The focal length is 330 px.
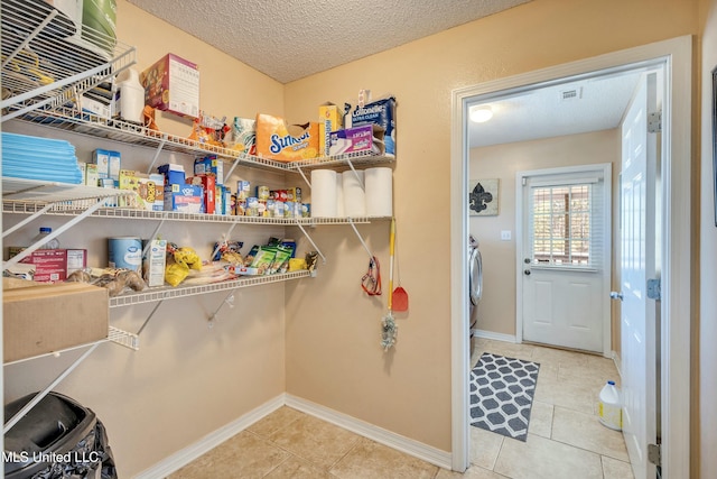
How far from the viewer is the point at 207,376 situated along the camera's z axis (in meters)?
1.98

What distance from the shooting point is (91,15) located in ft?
3.33

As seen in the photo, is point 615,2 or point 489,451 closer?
point 615,2

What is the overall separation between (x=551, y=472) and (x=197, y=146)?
2559mm

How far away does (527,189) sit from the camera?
155 inches

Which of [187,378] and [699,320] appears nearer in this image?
[699,320]

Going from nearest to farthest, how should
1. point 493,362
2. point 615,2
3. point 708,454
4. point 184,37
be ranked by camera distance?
point 708,454 < point 615,2 < point 184,37 < point 493,362

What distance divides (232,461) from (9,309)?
1.54 m

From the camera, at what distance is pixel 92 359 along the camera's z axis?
4.91 feet

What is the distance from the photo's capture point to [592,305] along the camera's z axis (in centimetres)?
360

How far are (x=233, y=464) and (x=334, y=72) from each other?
2.44 metres

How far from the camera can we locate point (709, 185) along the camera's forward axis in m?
1.20

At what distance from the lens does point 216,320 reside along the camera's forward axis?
2.02 metres

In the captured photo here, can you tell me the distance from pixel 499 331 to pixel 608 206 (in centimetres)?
182

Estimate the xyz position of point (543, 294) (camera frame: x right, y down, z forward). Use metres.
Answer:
(2.16, 0.64, 3.87)

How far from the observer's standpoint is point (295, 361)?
8.06ft

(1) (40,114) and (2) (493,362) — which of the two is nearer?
(1) (40,114)

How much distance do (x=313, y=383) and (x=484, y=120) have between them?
8.50 ft

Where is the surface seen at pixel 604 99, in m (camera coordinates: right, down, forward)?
(2.00, -1.14, 2.71)

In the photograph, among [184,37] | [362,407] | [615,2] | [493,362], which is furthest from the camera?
[493,362]

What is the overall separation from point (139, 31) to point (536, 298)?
4250 millimetres

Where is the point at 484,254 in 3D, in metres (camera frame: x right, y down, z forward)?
(1.58, 0.18, 4.16)

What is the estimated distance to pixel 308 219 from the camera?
2.07 m
